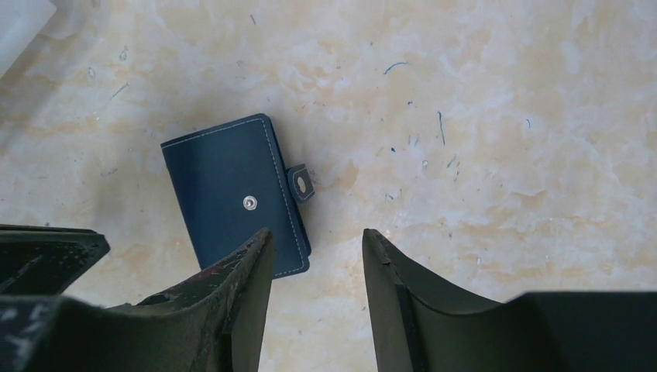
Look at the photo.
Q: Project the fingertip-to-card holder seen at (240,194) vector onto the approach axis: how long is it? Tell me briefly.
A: The card holder: 53 millimetres.
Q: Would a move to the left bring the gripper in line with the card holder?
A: Yes.
